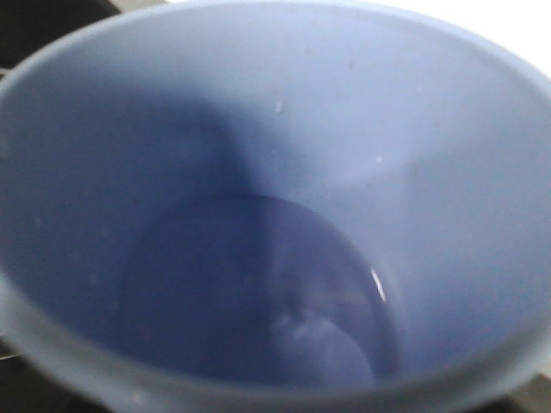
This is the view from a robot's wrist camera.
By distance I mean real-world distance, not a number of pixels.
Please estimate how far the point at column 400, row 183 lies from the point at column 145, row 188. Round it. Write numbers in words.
seven centimetres

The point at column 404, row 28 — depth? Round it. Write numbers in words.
eleven centimetres

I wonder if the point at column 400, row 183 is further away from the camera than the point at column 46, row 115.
yes

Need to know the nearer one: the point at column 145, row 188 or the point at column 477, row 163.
the point at column 477, row 163

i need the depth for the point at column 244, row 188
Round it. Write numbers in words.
fourteen centimetres

